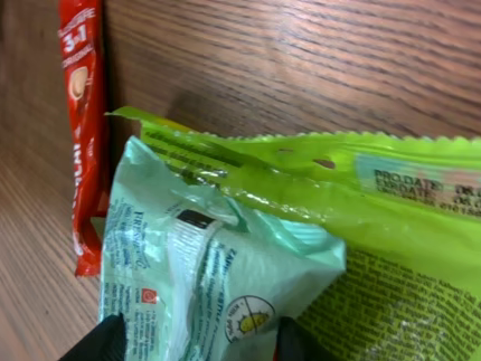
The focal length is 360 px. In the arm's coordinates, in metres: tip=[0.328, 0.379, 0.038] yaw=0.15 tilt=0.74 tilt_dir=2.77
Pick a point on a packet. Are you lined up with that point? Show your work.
Packet: pixel (215, 267)
Going straight down, the gripper lands at: (199, 333)
Error right in the picture ≈ 0.007 m
Error up in the picture ≈ 0.020 m
Picture right, in the arm's axes = (cos(yaw), sin(yaw)) = (cos(0.15), sin(0.15)) = (0.989, 0.149)
Picture up, in the arm's axes = (-sin(yaw), cos(yaw)) = (-0.149, 0.989)
Move = error right · picture right + error up · picture up = 0.007 · (0.989, 0.149) + 0.020 · (-0.149, 0.989) = (0.004, 0.021) m
New position = tip + move = (0.328, 0.379) + (0.004, 0.021) = (0.332, 0.400) m
Distance to move = √(0.004² + 0.021²) = 0.021 m
Lined up (within 0.02 m)? 0.021 ≥ 0.02, so no
